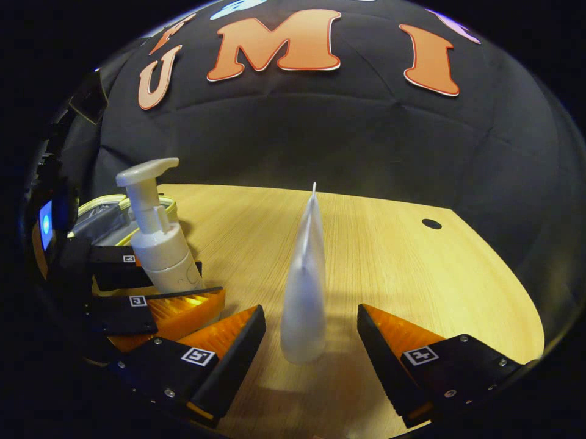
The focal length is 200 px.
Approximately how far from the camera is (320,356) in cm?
14.0

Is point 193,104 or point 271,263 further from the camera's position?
point 193,104

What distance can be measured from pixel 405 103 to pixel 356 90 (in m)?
0.121

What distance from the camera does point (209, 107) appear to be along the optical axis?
0.440 meters

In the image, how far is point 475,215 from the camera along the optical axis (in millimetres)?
436

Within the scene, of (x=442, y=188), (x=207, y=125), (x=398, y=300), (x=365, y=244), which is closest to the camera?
(x=398, y=300)

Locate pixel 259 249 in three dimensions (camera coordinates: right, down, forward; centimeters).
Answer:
(-5.4, 5.4, 30.2)

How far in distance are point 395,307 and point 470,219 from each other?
1.812 feet

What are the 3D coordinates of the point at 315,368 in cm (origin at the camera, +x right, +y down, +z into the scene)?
(1.7, 15.3, 12.8)

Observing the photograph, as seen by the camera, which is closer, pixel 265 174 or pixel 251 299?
pixel 251 299

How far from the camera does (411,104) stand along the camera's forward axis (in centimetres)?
31.9

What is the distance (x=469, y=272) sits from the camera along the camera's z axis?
215mm

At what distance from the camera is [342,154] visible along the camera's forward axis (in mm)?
455

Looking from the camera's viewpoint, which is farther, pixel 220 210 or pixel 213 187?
pixel 213 187

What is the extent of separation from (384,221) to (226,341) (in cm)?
38.3

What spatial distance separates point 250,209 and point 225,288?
0.248 meters

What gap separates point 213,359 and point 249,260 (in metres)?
0.214

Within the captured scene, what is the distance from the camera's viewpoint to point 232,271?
0.256m

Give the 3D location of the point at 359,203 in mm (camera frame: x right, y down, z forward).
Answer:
(165, -45, 468)

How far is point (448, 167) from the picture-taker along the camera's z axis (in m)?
0.385

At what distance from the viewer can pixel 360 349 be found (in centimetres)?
14.3

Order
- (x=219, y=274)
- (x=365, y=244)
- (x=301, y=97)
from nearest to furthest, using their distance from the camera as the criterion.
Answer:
(x=219, y=274), (x=365, y=244), (x=301, y=97)

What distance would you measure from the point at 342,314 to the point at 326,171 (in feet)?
1.338
